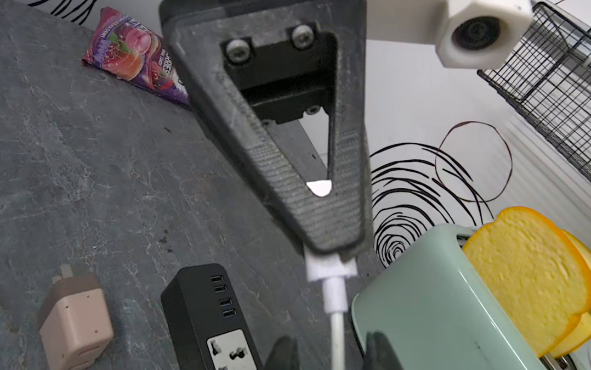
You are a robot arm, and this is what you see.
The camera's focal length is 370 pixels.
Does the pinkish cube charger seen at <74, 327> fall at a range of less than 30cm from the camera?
yep
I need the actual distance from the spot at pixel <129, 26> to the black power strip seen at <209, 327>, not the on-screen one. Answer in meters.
0.421
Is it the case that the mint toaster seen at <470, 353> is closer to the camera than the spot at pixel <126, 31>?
yep
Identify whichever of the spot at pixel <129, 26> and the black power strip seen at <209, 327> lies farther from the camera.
spot at pixel <129, 26>
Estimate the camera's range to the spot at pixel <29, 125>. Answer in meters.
0.376
